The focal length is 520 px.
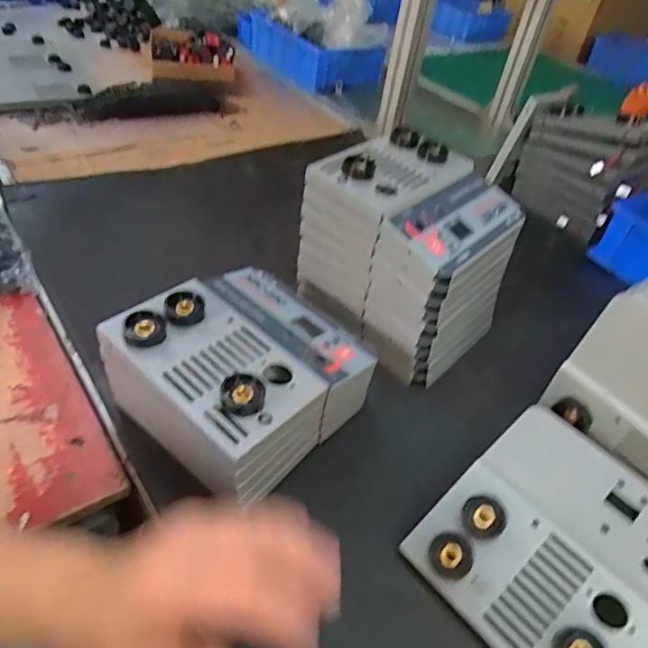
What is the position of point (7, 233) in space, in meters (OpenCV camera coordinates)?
(-0.369, -0.106, 0.603)

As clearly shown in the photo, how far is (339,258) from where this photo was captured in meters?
0.507

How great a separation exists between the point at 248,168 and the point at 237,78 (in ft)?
1.239

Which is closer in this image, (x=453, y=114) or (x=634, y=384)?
(x=634, y=384)

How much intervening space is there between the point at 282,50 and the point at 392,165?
2.827 feet

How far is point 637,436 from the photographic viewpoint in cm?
40.3

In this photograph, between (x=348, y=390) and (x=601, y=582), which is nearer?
(x=601, y=582)

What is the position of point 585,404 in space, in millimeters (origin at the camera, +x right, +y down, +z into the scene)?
(217, 67, 430)

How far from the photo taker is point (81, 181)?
72.2 centimetres

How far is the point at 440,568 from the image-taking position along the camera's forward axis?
0.367 meters

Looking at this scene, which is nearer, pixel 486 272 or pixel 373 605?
pixel 373 605

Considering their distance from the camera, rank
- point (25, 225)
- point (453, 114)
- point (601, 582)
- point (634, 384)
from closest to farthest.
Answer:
1. point (601, 582)
2. point (634, 384)
3. point (25, 225)
4. point (453, 114)

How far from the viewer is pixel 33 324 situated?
54.2cm

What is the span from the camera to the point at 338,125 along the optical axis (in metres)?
0.966

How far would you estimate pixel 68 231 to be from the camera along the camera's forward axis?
70.6cm

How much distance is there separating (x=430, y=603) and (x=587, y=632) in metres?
0.099

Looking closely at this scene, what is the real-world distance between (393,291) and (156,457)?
9.83 inches

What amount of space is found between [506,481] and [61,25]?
1445 millimetres

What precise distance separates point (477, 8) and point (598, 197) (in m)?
1.104

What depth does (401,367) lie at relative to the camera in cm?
50.9

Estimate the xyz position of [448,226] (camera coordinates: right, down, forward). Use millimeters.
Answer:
(112, -88, 466)

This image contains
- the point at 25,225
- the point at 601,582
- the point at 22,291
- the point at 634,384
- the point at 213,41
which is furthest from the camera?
the point at 213,41

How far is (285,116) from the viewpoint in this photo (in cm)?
98.6
